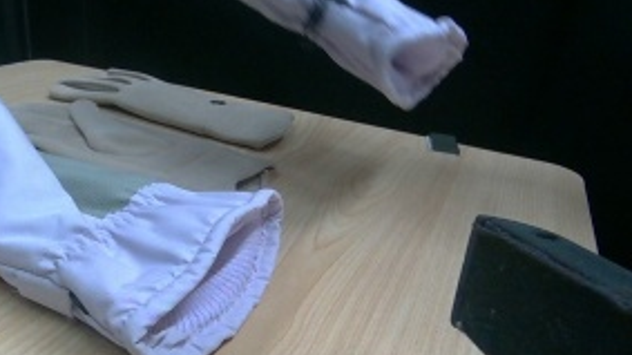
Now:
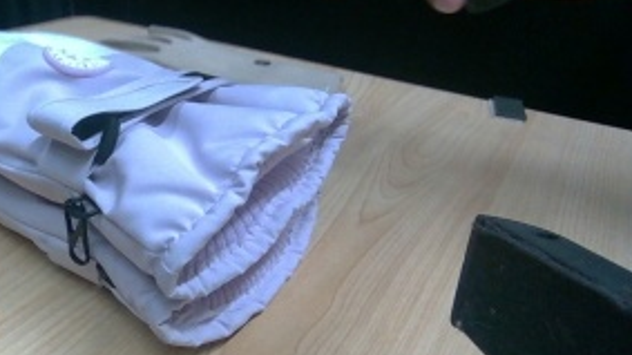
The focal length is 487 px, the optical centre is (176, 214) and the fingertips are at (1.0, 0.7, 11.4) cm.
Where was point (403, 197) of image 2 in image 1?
[353, 225]
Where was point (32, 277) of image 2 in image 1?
out of view
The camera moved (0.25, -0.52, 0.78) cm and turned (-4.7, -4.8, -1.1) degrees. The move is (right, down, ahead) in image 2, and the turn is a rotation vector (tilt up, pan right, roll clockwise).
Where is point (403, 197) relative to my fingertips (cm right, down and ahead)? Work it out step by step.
Match in image 1: (353, 225)
Lens distortion: small
With the camera's turn undone = (353, 225) rotated by (4.7, 4.8, 1.1) degrees = (401, 189)
Disparity in y = 189 - 197 = -8 px, too small to triangulate
Depth ≈ 26.2 cm
Right of the camera = (x - centre x) · depth / focal length = (403 - 176) · 26.2 / 487 = 12.2 cm
Down from the camera = (y - centre y) · depth / focal length = (197 - 214) · 26.2 / 487 = -0.9 cm
Offset = (right, down, depth) - fingertips = (12.2, -0.9, 26.2) - (1.0, 0.7, 11.4) = (11.2, -1.6, 14.8) cm
Between the fingers? no
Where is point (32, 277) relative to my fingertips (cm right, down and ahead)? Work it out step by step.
Match in image 1: out of view, so can't triangulate
Depth ≈ 20.2 cm
Right of the camera = (x - centre x) · depth / focal length = (32 - 176) · 20.2 / 487 = -6.0 cm
Down from the camera = (y - centre y) · depth / focal length = (277 - 214) · 20.2 / 487 = 2.6 cm
Offset = (right, down, depth) - fingertips = (-6.0, 2.6, 20.2) - (1.0, 0.7, 11.4) = (-7.0, 1.9, 8.8) cm
Between the fingers? no
